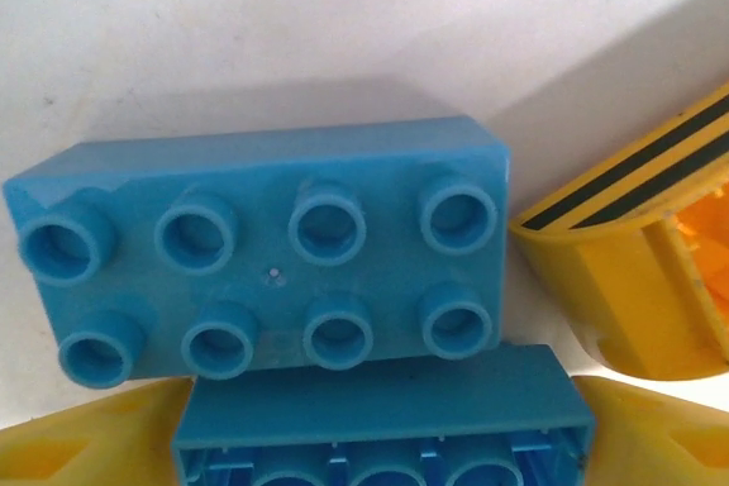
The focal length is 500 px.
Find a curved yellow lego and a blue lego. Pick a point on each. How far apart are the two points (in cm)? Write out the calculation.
Curved yellow lego: at (654, 247), depth ≈ 6.7 cm
Blue lego: at (213, 257), depth ≈ 6.3 cm
Difference in the image plane ≈ 5.9 cm
Depth difference = 6.7 - 6.3 = 0.4 cm
Total distance = √(difference in the image plane² + depth difference²) = √(5.9² + 0.4²) = 5.9 cm
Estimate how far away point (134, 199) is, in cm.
6.1
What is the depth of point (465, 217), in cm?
6.5
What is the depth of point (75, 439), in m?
0.071
